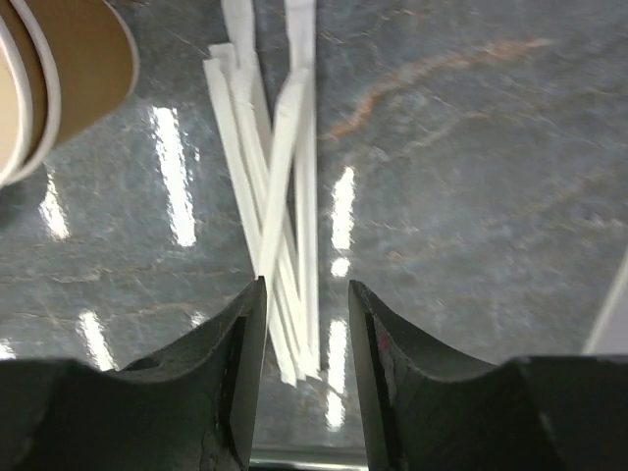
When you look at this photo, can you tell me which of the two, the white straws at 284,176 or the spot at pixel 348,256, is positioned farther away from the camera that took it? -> Looking at the white straws at 284,176 and the spot at pixel 348,256, the one further back is the spot at pixel 348,256.
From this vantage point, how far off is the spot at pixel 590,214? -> The range from the camera to the spot at pixel 590,214 is 23.7 centimetres.
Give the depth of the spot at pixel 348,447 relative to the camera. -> From the lens, the spot at pixel 348,447 is about 35.4 centimetres away.
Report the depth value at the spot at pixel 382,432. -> The estimated depth of the spot at pixel 382,432 from the camera is 9.7 centimetres.
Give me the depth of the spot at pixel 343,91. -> Along the camera's viewing axis, the spot at pixel 343,91 is 21.0 centimetres out.
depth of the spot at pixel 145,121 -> Measured from the camera, the spot at pixel 145,121 is 22.3 centimetres away.
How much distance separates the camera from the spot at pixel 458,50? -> Measured from the camera, the spot at pixel 458,50 is 19.8 centimetres away.
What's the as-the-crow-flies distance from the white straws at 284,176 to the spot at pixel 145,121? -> In the real scene, the white straws at 284,176 and the spot at pixel 145,121 are separated by 8.8 centimetres, point to point.
